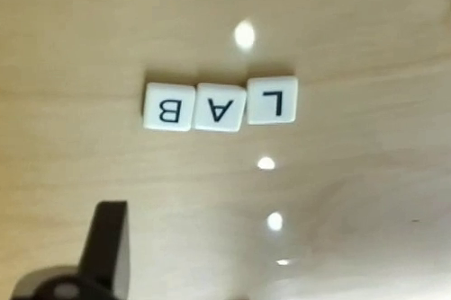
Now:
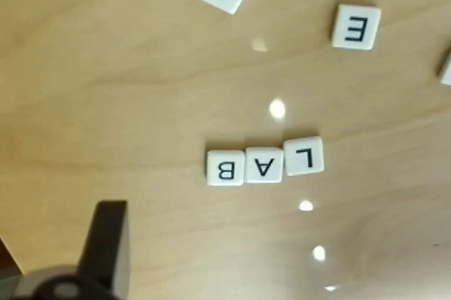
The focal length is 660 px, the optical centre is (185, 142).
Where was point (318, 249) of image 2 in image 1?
[274, 216]
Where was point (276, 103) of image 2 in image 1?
[244, 27]
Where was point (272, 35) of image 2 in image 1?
out of view
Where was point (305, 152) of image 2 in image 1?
[274, 95]
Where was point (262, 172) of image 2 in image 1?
[216, 116]
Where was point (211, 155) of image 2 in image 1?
[152, 89]
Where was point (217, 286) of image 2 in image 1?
[145, 251]
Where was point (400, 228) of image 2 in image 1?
[376, 198]
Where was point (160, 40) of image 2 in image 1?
out of view
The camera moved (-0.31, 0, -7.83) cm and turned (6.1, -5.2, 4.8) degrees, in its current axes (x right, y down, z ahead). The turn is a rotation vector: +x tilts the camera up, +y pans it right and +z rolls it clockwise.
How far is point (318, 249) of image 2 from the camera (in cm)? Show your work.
Match in image 1: (274, 216)
Lens distortion: small
Without the rotation = (274, 216) rotated by (-6.1, 5.2, -4.8) degrees = (347, 280)
Shift in y = 280 − 249 = 31 px
Pixels from centre = 280 − 142 = 138 px
Depth = (focal length × move down − pixels from centre × move ahead) / shift = (660 × 0 − 138 × (-7.83)) / 31 = (0 − (-1080.54)) / 31 = 1080.54 / 31 = 34.9 cm
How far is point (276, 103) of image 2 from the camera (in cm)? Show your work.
Match in image 1: (244, 27)
Lens distortion: small
Without the rotation = (244, 27) rotated by (-6.1, 5.2, -4.8) degrees = (297, 90)
Shift in x = 297 − 276 = 21 px
Pixels from centre = 297 − 185 = 112 px
Depth = (focal length × move right − pixels from centre × move ahead) / shift = (660 × (-0.31) − 112 × (-7.83)) / 21 = (-204.6 − (-876.96)) / 21 = 672.36 / 21 = 32.0 cm
